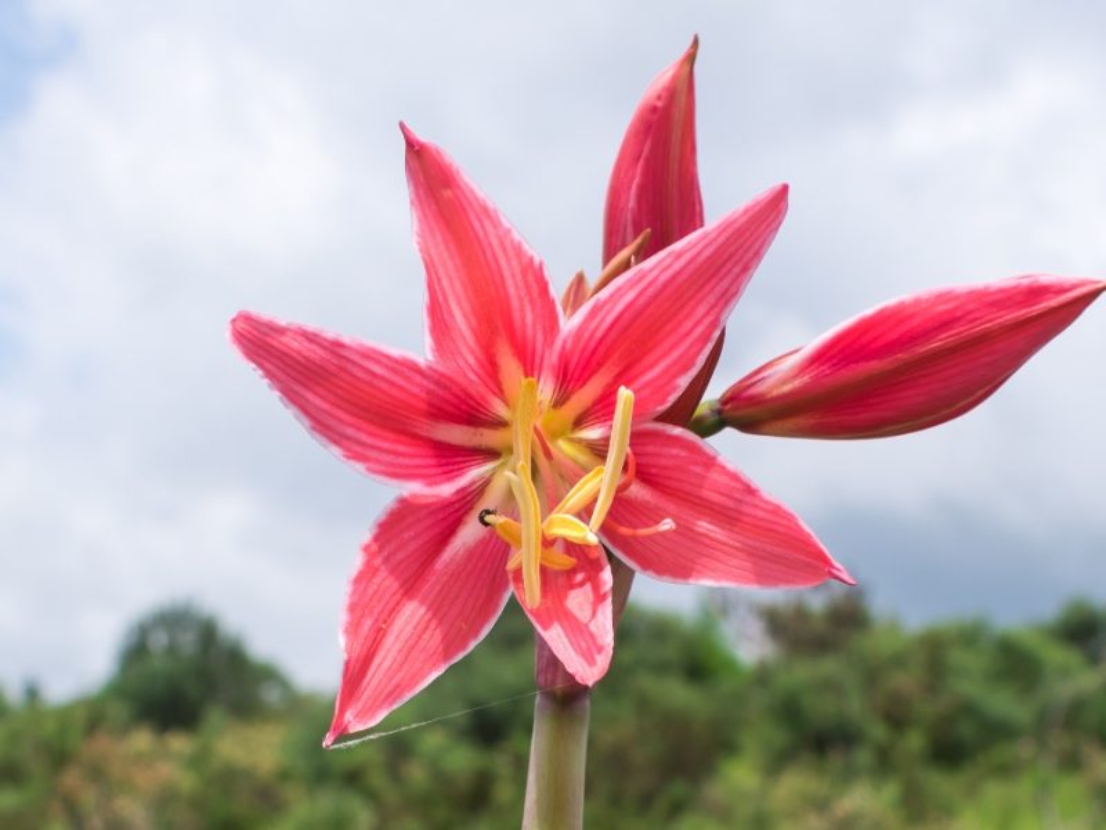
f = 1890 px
1. Hey, how wide's the pink flower at (530, 444), in cm?
10.0 centimeters
2. need distance the pink flower at (530, 444) to the yellow anther at (614, 457)
Give it in cm.
2.1 centimeters
3. Guess how far the yellow anther at (614, 457) is from the lens. Give it in cm.
26.4 centimeters
